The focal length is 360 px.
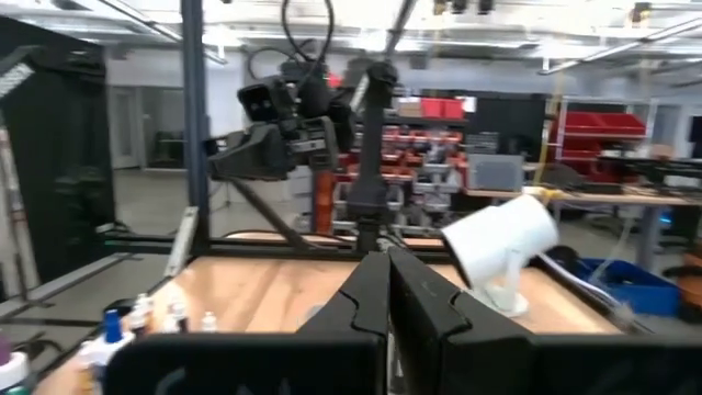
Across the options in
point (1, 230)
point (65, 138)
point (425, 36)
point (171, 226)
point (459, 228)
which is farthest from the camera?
point (425, 36)

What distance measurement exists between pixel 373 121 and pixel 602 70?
5.245m

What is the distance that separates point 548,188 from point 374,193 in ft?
6.996

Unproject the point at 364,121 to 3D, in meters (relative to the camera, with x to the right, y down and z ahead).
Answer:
(0.025, -0.158, 0.720)

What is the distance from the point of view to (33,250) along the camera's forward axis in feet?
7.065

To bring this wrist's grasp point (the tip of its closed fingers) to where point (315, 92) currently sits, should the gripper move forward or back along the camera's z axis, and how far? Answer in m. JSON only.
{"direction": "forward", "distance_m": 0.353}

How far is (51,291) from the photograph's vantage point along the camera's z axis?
2.245 m

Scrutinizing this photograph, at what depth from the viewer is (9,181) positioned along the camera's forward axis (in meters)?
1.984

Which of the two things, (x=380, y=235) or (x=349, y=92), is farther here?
(x=380, y=235)

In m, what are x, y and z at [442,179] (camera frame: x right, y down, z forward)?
(0.577, -0.128, 2.278)

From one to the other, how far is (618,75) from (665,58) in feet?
1.760

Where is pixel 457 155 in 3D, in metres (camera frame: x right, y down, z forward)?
(0.689, -0.289, 2.321)

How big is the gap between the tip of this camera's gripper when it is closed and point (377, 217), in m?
0.648

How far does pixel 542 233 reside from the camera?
0.518 meters

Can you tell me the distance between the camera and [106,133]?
8.686 feet

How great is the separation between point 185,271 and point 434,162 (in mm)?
1836

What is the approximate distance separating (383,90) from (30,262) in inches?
101.21

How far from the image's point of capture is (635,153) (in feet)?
12.290

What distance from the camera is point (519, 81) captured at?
15.167 ft

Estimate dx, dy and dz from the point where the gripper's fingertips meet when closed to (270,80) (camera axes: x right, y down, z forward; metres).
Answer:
(-0.103, -0.152, 0.290)

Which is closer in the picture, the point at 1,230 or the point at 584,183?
the point at 1,230

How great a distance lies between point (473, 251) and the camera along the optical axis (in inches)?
20.54

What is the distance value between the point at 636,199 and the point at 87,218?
283.7 centimetres

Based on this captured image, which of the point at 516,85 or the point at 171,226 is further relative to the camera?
the point at 516,85

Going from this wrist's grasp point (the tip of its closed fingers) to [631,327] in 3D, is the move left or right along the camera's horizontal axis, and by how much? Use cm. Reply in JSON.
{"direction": "right", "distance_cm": 38.5}

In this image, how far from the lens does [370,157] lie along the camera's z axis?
28.60 inches

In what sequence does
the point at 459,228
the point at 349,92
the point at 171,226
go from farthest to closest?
the point at 171,226 > the point at 349,92 > the point at 459,228
